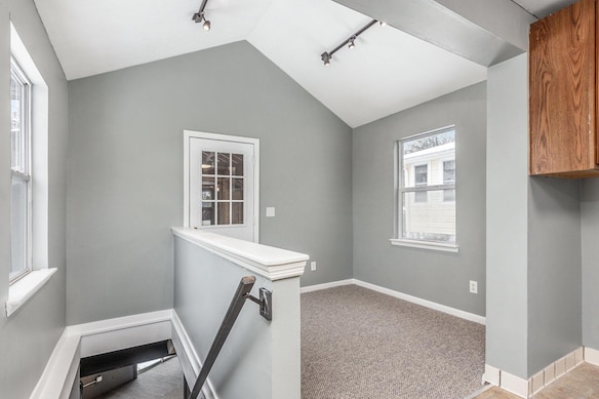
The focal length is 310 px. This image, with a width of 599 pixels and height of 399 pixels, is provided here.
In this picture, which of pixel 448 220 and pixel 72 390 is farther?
pixel 448 220

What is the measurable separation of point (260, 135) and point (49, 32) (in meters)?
2.14

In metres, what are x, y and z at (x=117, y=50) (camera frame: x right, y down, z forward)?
(-1.61, -1.32, 2.77)

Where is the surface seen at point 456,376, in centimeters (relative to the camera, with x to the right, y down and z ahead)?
(106, 119, 202)

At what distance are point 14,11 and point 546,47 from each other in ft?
9.29

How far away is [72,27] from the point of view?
7.26 ft

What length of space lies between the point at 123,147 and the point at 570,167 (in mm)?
3602

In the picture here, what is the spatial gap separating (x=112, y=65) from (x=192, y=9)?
1013 millimetres

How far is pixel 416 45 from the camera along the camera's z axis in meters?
2.86

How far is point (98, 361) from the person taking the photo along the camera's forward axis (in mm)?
3011

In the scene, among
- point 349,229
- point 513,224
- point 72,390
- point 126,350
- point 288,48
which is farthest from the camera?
point 349,229

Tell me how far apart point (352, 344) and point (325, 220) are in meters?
2.01

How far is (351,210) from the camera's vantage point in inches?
180

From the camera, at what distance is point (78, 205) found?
2933 millimetres

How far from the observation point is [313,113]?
169 inches

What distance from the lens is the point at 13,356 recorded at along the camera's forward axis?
1457mm

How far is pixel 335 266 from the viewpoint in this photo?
4.39 metres

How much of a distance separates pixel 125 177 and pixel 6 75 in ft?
5.95

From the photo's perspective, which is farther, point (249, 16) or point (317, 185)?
point (317, 185)

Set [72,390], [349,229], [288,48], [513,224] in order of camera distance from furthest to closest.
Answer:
[349,229]
[288,48]
[72,390]
[513,224]

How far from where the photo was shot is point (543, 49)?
5.85 feet

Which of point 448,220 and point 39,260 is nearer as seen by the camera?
point 39,260

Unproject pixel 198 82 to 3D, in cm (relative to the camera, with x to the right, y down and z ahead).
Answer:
(-114, -133, 353)
